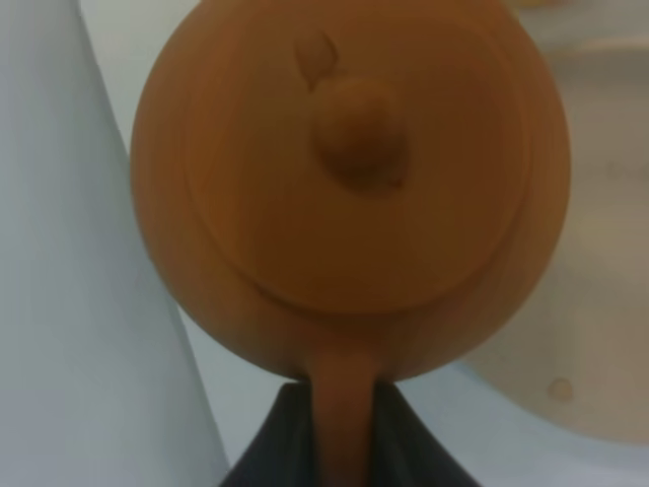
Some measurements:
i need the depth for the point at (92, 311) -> 250 mm from the camera.
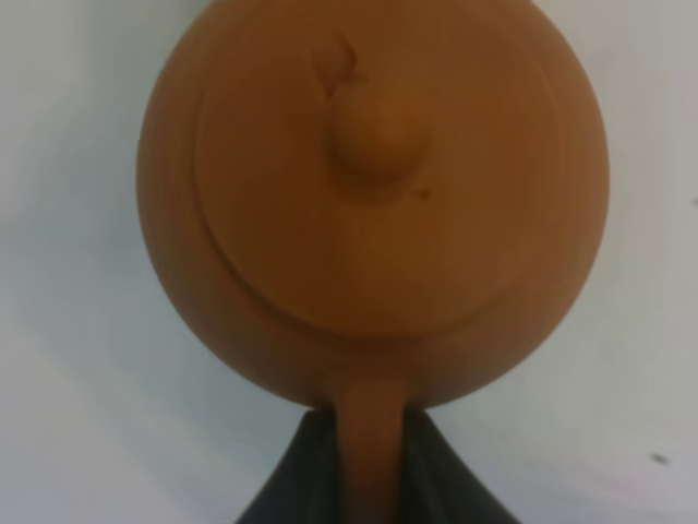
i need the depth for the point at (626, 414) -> 228 mm from the camera.
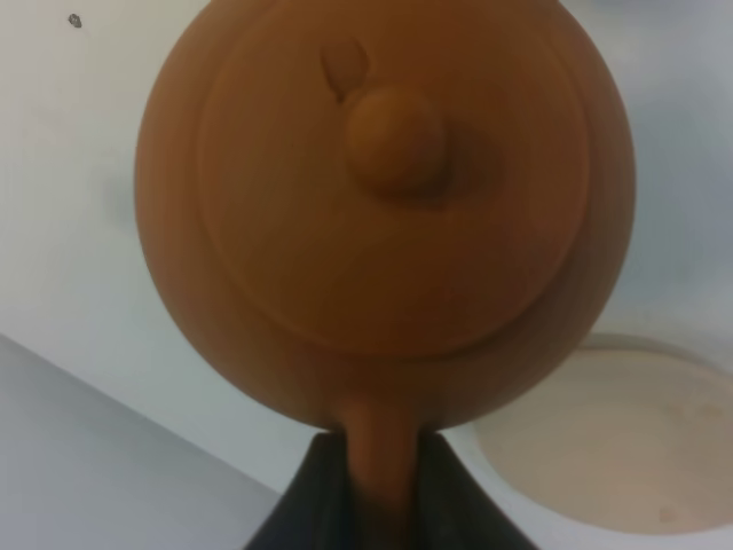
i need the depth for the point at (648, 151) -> 219 mm from the camera.
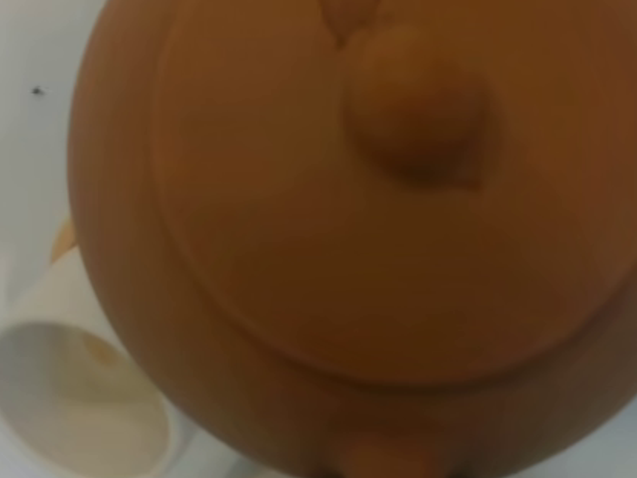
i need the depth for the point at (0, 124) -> 256 mm from the camera.
